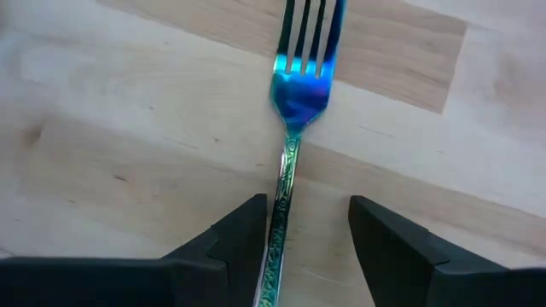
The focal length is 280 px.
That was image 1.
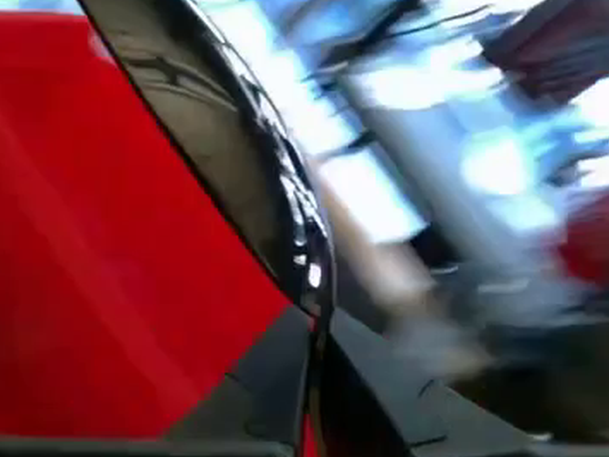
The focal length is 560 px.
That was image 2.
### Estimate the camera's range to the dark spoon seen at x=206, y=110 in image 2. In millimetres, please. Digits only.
93

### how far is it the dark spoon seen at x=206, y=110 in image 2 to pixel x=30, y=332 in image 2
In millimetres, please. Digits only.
159

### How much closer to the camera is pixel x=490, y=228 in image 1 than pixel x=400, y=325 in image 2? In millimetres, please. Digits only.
391

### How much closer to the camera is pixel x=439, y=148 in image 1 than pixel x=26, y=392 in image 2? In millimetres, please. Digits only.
84

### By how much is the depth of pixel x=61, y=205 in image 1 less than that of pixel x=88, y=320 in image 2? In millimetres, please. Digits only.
89

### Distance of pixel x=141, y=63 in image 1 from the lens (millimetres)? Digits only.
118

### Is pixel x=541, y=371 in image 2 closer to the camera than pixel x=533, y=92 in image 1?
No.

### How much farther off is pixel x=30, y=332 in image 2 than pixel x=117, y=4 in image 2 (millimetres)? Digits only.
108

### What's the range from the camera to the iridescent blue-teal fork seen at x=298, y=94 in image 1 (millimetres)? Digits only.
113

